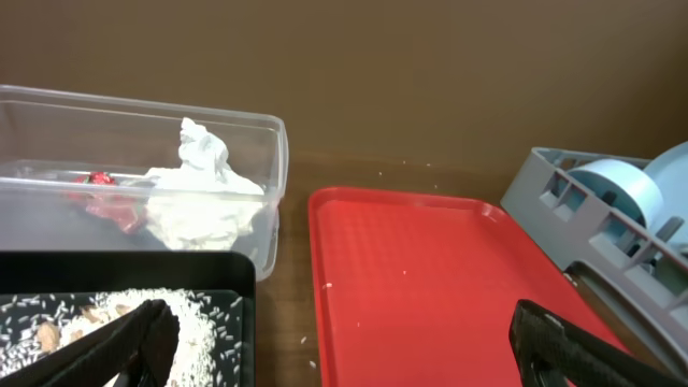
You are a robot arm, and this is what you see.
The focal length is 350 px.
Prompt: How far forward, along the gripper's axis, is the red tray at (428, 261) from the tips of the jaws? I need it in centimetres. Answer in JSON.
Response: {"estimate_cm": 26.5}

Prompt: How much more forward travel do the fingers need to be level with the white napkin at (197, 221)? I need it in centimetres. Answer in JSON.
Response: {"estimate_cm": 19.1}

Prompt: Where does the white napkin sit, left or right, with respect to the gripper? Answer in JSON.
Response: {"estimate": "left"}

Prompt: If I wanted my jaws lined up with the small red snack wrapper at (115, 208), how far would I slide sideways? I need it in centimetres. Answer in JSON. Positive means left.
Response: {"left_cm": 18.0}

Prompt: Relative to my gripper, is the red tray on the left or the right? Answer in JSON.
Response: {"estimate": "right"}

